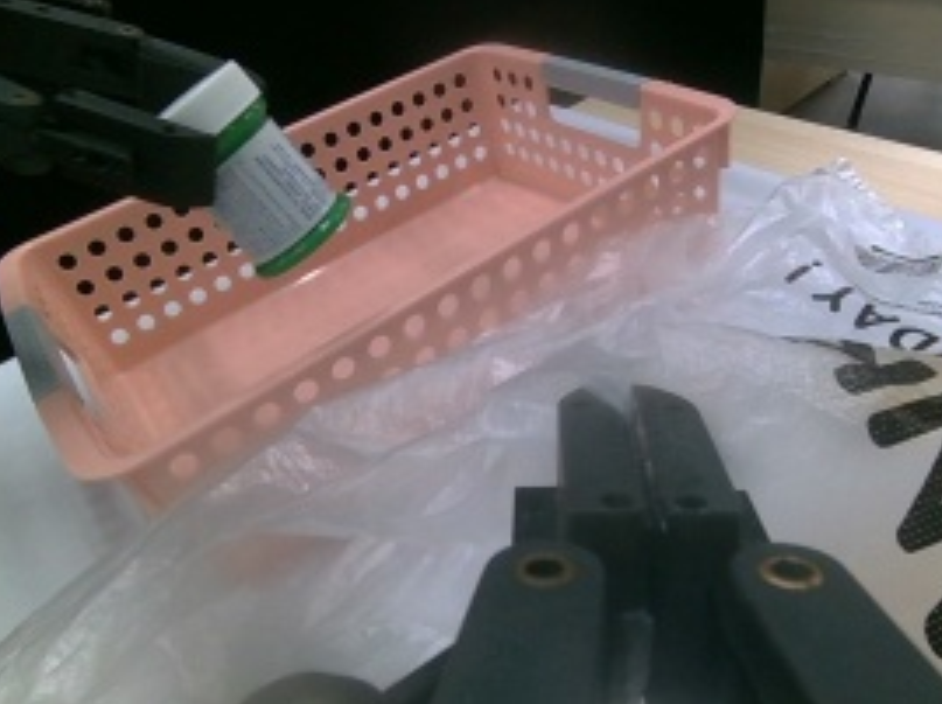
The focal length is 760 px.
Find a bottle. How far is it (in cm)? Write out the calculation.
Location: (278, 208)
Edges: (214, 200), (288, 141)
Size in pixels = sqrt((288 - 214)^2 + (200 - 141)^2) = 95 px
Physical size ≈ 2.8 cm
Depth = focal length * physical size / size in pixels = 760 * 2.8 / 95 = 22.4 cm
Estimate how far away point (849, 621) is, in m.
0.06
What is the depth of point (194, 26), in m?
0.73
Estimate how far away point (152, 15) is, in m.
0.71
